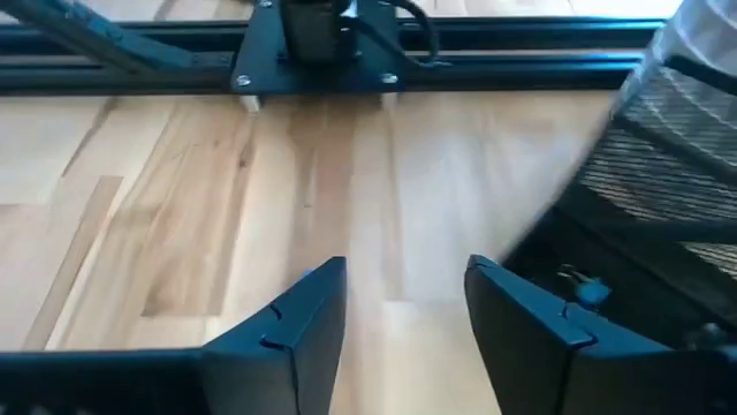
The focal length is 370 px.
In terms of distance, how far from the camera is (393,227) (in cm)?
23.0

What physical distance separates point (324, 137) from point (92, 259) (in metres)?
0.16

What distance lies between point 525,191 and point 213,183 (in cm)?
20.6

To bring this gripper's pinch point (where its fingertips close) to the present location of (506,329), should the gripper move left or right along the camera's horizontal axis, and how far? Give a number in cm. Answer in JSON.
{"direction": "right", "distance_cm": 1.7}

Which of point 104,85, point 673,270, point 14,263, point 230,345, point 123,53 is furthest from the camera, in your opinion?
point 104,85

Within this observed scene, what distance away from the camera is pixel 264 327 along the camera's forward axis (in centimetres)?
6.5

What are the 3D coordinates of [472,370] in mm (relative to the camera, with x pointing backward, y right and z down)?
(-185, 48, 80)

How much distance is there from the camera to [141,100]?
29.7 centimetres

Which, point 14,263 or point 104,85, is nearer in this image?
point 14,263

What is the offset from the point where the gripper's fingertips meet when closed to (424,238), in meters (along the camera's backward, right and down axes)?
(-0.118, 0.018, -0.001)

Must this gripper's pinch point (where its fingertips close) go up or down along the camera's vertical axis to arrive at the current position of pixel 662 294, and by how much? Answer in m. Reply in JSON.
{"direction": "down", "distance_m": 0.021}

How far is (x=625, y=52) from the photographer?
0.30 m

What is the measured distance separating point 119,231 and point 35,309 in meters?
0.06

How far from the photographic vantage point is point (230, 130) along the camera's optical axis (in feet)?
0.91

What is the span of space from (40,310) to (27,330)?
1.1 centimetres

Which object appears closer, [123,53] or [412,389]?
[412,389]

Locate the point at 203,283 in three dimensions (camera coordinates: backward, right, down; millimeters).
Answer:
(-212, -98, 42)

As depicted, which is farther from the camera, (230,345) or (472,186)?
(472,186)

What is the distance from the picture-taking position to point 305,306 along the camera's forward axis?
0.07 meters

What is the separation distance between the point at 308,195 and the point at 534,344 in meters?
0.19

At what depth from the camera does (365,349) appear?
0.628 feet

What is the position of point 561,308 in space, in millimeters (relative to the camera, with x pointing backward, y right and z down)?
(-74, 37, 20)

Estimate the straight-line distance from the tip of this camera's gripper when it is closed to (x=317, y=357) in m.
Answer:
0.04

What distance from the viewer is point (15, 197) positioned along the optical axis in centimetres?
24.6

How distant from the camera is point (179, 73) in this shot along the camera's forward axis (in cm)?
28.5

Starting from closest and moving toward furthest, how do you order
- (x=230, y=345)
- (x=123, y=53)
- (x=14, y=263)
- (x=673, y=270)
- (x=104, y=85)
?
(x=230, y=345)
(x=673, y=270)
(x=14, y=263)
(x=123, y=53)
(x=104, y=85)
